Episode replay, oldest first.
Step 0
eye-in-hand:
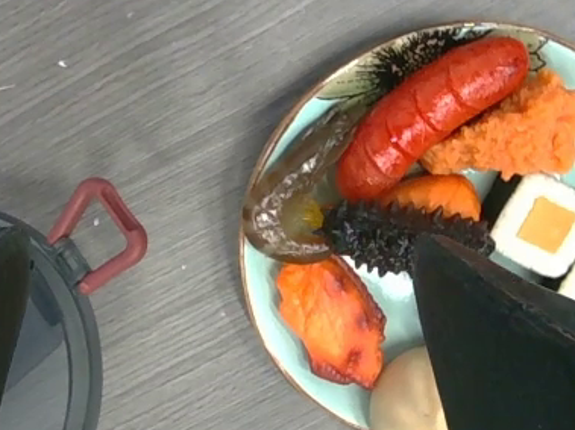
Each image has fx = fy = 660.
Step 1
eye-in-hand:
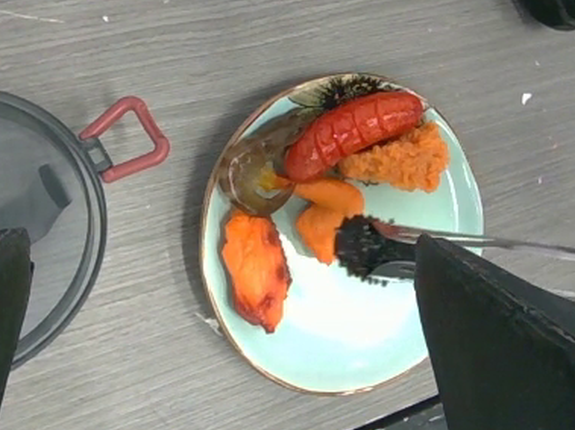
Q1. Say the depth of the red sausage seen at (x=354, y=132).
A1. 0.380 m

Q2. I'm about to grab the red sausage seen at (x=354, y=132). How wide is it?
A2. 0.029 m

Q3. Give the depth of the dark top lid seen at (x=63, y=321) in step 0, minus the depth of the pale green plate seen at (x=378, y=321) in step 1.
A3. -0.174 m

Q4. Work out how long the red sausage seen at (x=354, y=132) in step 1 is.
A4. 0.092 m

